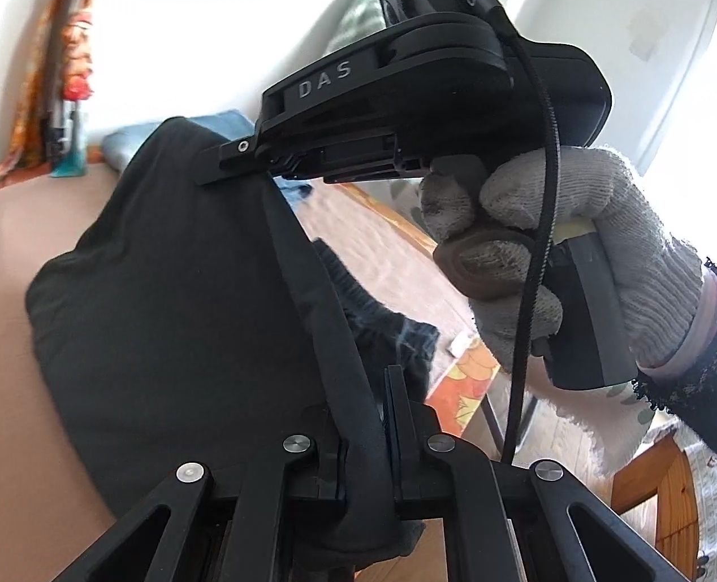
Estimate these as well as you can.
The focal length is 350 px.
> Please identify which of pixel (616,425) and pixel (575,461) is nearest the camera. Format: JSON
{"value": "pixel (616,425)"}
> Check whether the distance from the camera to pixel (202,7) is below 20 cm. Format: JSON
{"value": false}
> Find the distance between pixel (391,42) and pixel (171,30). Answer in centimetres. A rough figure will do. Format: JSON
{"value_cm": 56}
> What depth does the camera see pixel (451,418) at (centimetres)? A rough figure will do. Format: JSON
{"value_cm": 30}
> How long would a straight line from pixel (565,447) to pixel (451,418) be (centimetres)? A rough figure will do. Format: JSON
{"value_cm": 86}
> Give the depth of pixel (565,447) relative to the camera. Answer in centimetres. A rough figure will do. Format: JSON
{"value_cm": 85}
